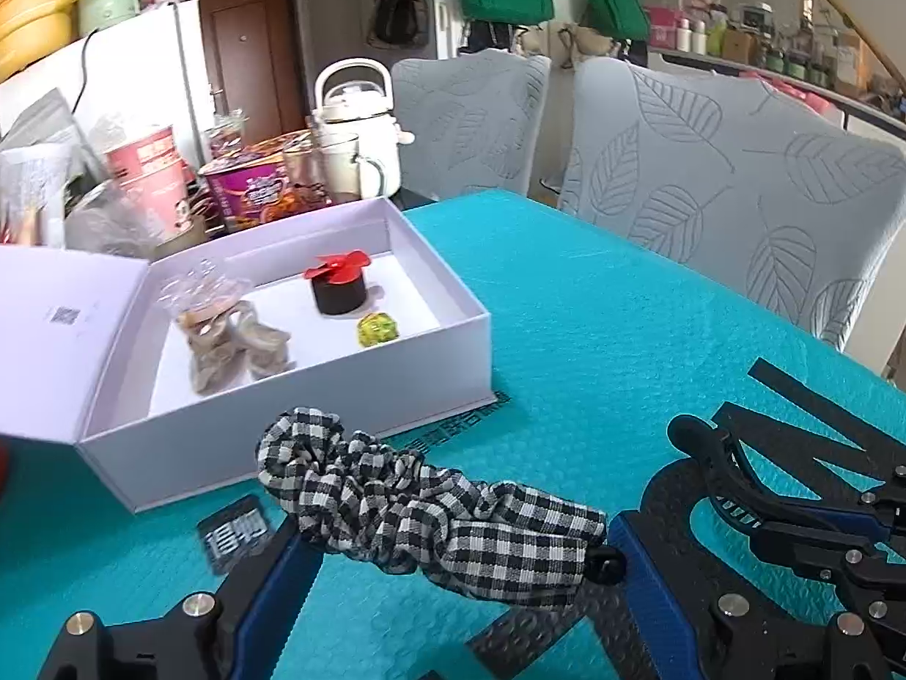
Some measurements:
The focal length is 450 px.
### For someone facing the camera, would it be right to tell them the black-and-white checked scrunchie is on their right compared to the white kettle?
no

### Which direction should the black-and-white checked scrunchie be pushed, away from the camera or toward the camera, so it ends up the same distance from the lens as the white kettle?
away from the camera

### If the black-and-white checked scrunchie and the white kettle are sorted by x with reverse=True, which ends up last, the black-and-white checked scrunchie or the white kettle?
the white kettle

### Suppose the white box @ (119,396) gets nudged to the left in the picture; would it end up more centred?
no

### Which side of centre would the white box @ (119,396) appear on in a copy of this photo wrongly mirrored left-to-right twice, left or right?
left

